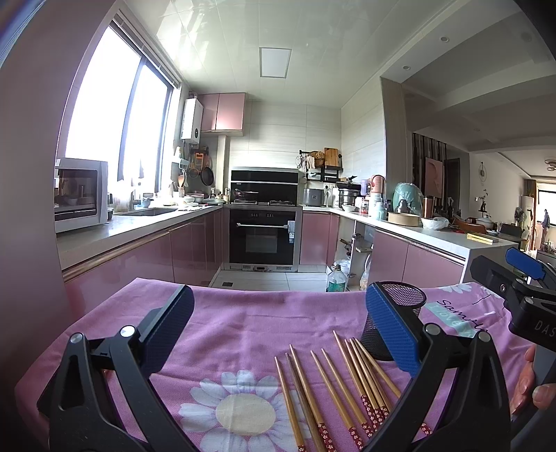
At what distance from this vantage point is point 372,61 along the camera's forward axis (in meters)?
1.417

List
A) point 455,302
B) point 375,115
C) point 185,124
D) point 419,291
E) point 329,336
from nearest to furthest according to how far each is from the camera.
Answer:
point 419,291
point 329,336
point 455,302
point 375,115
point 185,124

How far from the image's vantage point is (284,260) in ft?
7.861

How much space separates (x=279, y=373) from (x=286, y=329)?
0.316 feet

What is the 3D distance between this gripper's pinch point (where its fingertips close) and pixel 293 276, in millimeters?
2242

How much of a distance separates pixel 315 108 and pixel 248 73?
3.840ft

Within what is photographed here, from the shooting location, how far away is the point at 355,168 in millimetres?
2344

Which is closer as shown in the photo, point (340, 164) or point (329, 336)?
point (329, 336)

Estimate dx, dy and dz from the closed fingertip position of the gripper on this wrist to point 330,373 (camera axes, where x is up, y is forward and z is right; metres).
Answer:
(-0.144, 0.075, 0.062)

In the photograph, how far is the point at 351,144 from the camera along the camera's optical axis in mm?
2434

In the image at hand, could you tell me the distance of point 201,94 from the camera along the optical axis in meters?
2.252

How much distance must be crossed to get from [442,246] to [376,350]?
2.372ft

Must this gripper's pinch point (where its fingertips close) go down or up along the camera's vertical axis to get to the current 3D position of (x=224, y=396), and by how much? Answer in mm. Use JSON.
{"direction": "down", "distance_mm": 142}

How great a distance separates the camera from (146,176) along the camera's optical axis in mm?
1712

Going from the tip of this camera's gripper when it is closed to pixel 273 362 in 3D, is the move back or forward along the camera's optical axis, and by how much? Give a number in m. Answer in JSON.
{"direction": "forward", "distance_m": 0.096}

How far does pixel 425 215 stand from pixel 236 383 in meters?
1.392

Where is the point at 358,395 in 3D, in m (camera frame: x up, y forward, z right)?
(-0.185, 0.164, 0.086)

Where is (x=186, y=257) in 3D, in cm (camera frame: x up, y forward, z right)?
(-20.3, 121.6, -57.0)

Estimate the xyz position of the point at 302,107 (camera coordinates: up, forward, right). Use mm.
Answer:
(1624, 2661, 322)

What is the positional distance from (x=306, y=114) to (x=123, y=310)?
3.004m

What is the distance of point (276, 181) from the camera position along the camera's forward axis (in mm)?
2649

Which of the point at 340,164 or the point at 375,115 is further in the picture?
the point at 340,164

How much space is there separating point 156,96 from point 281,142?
5.555 ft

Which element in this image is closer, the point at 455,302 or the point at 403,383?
the point at 403,383

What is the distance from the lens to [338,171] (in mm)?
2794

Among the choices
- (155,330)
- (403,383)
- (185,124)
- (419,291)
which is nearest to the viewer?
(155,330)

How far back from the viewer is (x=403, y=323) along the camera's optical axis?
7.0 centimetres
